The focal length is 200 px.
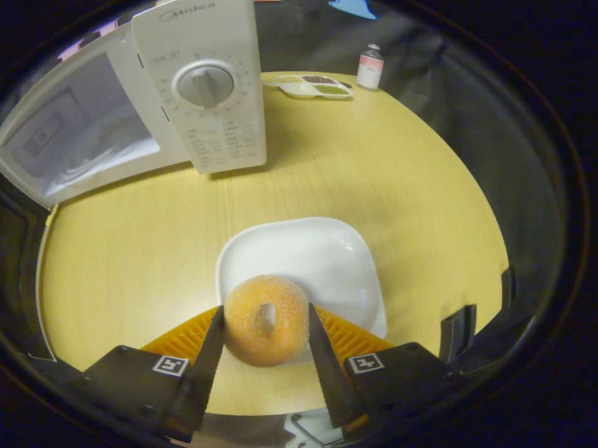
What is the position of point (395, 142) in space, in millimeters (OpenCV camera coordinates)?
(165, -150, 275)

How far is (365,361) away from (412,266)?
152mm

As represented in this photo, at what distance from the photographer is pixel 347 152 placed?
24.8 cm

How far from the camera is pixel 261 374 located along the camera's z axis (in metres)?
0.13

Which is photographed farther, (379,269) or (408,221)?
(408,221)

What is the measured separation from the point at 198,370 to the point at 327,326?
83mm

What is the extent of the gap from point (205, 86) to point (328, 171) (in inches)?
6.66

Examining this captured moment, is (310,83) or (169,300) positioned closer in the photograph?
(169,300)

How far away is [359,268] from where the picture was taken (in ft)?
0.58

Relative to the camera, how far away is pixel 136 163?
17.9 cm

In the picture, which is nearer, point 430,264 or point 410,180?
point 430,264

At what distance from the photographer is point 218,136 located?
15.6 cm

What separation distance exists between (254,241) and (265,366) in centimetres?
12.4

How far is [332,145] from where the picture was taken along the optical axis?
252 millimetres

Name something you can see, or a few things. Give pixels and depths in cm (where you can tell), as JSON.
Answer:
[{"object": "pale yellow wood-grain table", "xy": [132, 249], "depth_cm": 16.3}, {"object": "glossy white square plate", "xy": [322, 261], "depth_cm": 17.8}, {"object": "white microwave oven", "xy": [201, 93], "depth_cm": 10.0}, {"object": "sugar-dusted golden-orange ring doughnut", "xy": [266, 319]}]

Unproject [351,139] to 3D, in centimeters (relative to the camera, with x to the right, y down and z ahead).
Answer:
(8.3, -14.1, 26.4)

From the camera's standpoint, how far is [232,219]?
191 mm

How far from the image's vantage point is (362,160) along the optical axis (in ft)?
0.80
